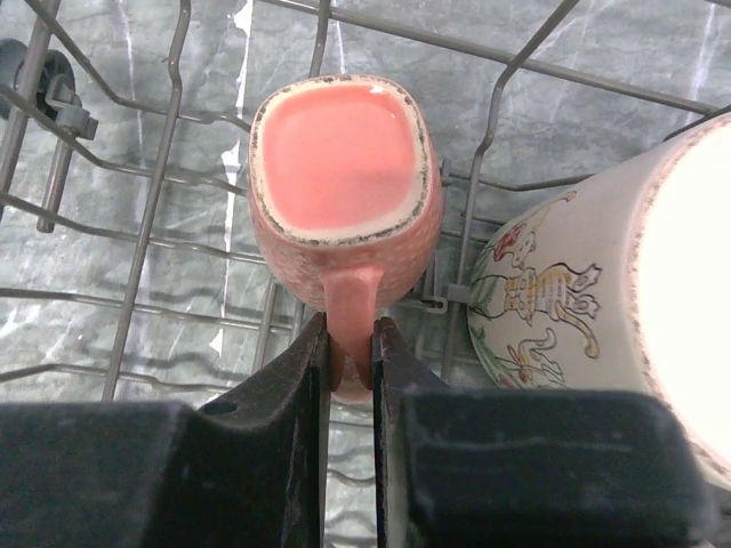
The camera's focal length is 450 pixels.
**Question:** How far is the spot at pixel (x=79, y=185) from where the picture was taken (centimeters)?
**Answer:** Depth: 19.8 centimeters.

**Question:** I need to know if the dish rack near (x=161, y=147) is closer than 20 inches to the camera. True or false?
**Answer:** True

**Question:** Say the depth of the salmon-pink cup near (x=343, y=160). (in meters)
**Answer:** The camera is 0.109 meters from the salmon-pink cup near (x=343, y=160).

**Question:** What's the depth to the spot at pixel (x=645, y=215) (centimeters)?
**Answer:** 10.9 centimeters from the camera.

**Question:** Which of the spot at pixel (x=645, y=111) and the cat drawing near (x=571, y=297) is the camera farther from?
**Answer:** The spot at pixel (x=645, y=111), I'd say.

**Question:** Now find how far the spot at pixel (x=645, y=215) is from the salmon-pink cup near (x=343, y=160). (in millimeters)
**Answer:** Approximately 75 millimeters.

